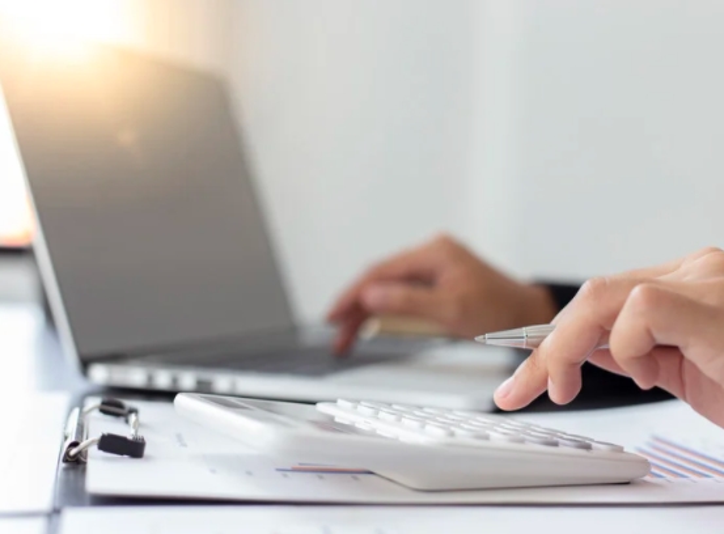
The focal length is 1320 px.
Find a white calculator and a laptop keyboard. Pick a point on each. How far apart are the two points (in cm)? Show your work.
White calculator: pixel (418, 444), depth ≈ 45.5 cm
Laptop keyboard: pixel (284, 361), depth ≈ 77.9 cm
Offset across the image ≈ 6.5 cm
Depth offset = 77.9 - 45.5 = 32.4 cm
Straight-line distance = sqrt(offset across the image^2 + depth offset^2) = sqrt(6.5^2 + 32.4^2) = 33.0 cm
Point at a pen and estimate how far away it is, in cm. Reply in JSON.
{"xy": [521, 337], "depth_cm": 52.6}
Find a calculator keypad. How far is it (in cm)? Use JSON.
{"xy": [453, 426], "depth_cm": 49.0}
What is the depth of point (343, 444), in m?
0.441
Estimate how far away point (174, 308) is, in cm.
85.2
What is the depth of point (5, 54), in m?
0.754
